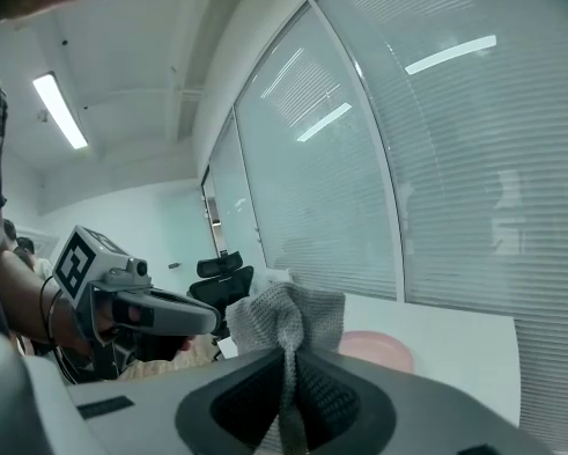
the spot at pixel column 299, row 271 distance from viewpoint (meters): 1.1
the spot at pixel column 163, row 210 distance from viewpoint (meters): 2.7
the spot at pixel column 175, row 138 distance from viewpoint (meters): 2.9
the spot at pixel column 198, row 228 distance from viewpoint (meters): 2.9
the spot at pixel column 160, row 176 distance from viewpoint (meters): 2.7
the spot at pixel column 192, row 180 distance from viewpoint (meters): 3.0
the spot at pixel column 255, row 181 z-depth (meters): 1.4
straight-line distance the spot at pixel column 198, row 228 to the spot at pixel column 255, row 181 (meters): 2.0
